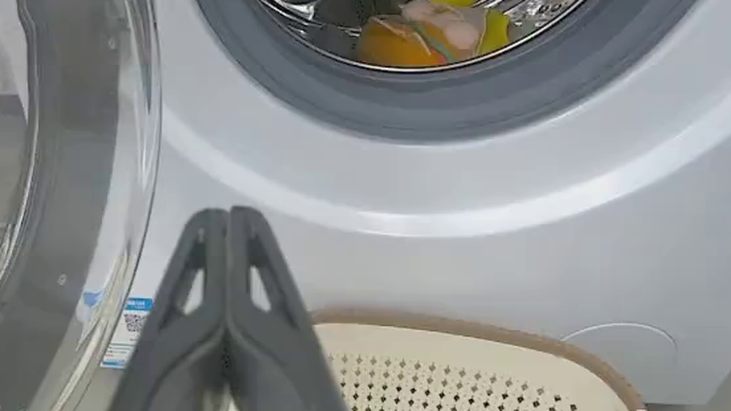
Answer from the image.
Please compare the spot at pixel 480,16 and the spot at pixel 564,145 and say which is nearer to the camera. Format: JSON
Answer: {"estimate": "spot at pixel 564,145"}
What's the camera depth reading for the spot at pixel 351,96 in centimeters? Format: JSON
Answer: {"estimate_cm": 48.1}
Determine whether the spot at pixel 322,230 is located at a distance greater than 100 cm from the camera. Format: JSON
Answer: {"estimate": false}
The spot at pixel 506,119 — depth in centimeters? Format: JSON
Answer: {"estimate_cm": 49.3}
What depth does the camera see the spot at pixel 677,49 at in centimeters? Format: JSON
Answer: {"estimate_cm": 46.3}
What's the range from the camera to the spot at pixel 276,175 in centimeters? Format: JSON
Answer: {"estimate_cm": 51.6}
